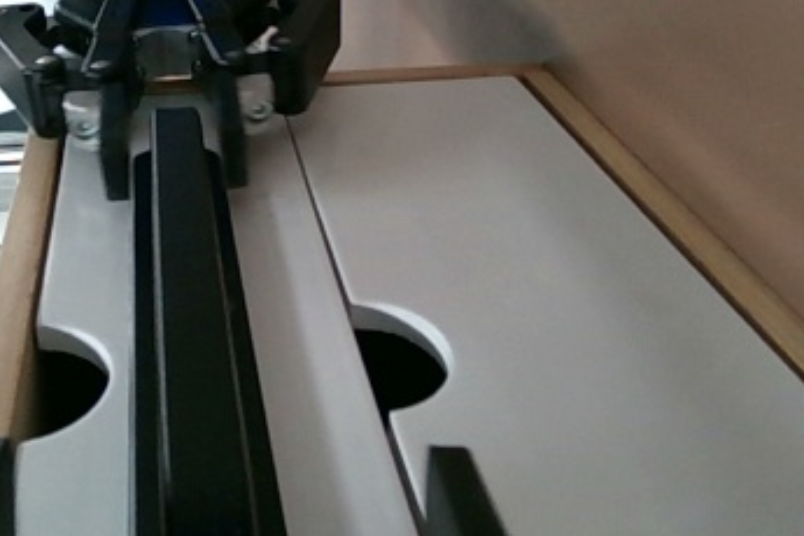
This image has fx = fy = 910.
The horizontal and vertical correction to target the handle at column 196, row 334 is 6 mm left and 23 mm up.
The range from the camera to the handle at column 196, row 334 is 172 mm.
